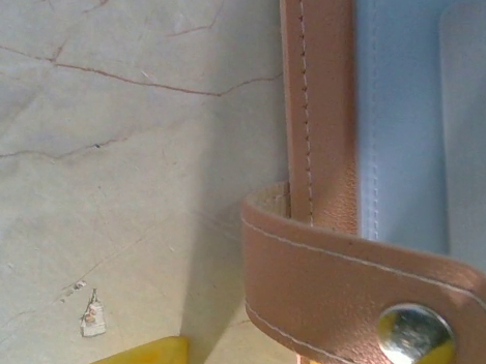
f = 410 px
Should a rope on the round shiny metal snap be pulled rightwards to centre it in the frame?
no
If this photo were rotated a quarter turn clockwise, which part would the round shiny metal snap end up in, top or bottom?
bottom
